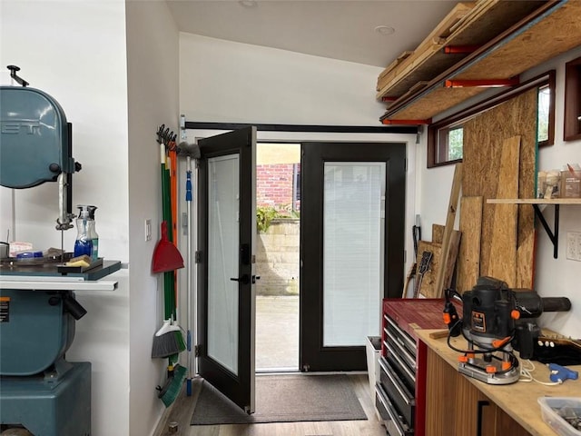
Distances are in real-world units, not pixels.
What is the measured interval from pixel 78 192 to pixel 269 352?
8.54 ft

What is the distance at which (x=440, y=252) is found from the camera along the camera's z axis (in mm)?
2693

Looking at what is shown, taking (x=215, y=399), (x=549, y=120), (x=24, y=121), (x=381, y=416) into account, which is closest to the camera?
(x=24, y=121)

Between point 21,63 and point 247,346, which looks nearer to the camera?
point 21,63

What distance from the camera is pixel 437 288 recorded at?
8.48ft

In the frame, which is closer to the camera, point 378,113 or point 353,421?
point 353,421

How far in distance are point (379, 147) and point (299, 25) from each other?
3.92 feet

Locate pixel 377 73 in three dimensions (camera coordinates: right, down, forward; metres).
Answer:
(0.74, -1.24, 3.16)

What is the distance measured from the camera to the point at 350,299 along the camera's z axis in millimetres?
3281

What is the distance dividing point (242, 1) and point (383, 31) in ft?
3.14

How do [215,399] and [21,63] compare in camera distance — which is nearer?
[21,63]

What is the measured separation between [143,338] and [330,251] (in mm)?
1691

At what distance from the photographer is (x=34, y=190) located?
1.81 meters

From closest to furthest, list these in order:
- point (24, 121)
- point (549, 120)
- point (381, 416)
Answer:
point (24, 121)
point (549, 120)
point (381, 416)

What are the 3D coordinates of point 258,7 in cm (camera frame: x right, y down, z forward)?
(-21, -139, 245)

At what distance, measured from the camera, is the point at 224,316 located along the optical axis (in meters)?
2.88

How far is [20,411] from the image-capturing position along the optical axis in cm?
148

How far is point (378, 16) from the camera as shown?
234cm

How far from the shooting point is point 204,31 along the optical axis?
117 inches

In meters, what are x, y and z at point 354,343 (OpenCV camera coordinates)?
(0.57, 1.12, 3.28)

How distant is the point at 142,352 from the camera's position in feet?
6.83

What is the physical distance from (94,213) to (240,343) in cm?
138

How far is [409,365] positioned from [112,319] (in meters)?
1.58
